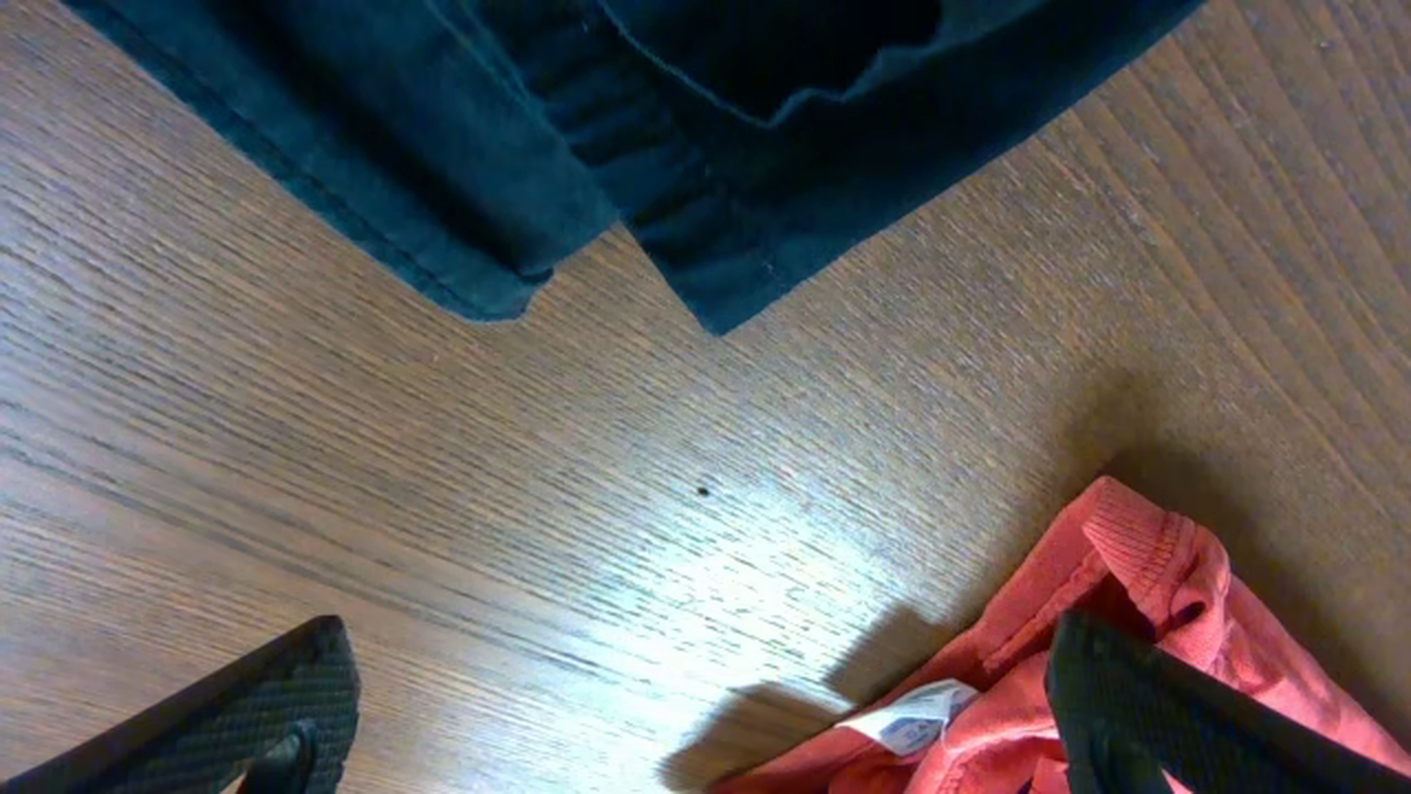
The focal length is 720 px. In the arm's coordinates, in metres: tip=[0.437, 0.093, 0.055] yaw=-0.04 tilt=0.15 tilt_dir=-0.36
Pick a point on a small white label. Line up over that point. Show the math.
Small white label: pixel (905, 726)
Going straight down, the gripper lands at: (659, 413)
Gap right in the image: about 0.067 m
Gap up in the image: about -0.104 m
Image right, in the arm's axes = (cos(yaw), sin(yaw)) = (cos(-0.04), sin(-0.04)) = (0.999, -0.040)
Image up, in the arm's axes = (-sin(yaw), cos(yaw)) = (0.040, 0.999)
Move = gap right * image right + gap up * image up = 0.067 * (0.999, -0.040) + (-0.104) * (0.040, 0.999) = (0.063, -0.107) m
Target = tip + move = (0.437, 0.093) + (0.063, -0.107) = (0.500, -0.014) m
Distance to move = sqrt(0.063^2 + (-0.107)^2) = 0.124 m
Lined up before the move (within 0.02 m)? 0.124 >= 0.02, so no
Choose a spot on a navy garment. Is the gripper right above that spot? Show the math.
Navy garment: pixel (481, 124)
Going straight down, the gripper lands at: (659, 413)
Gap right in the image: about -0.024 m
Gap up in the image: about 0.062 m
Image right, in the arm's axes = (cos(yaw), sin(yaw)) = (cos(-0.04), sin(-0.04)) = (0.999, -0.040)
Image up, in the arm's axes = (-sin(yaw), cos(yaw)) = (0.040, 0.999)
Move = gap right * image right + gap up * image up = -0.024 * (0.999, -0.040) + 0.062 * (0.040, 0.999) = (-0.021, 0.063) m
Target = tip + move = (0.437, 0.093) + (-0.021, 0.063) = (0.416, 0.156) m
Distance to move = sqrt((-0.021)^2 + 0.063^2) = 0.066 m
Lined up (within 0.02 m)? 0.066 >= 0.02, so no
